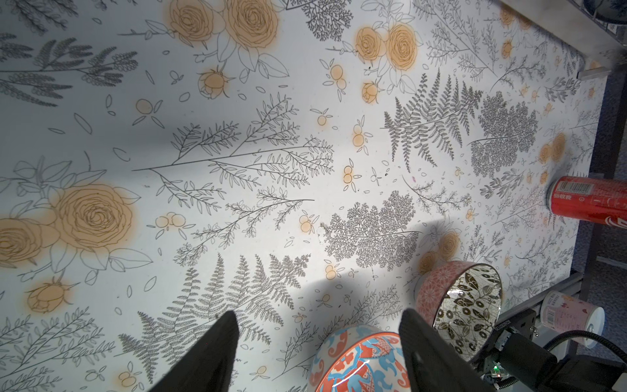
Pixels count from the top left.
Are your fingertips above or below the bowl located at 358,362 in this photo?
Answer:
above
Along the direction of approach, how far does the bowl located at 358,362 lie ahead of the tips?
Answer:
about 83mm
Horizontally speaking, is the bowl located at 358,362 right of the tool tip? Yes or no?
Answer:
yes
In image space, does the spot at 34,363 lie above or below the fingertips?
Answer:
below
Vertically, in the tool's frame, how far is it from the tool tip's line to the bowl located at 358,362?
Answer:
down by 190mm
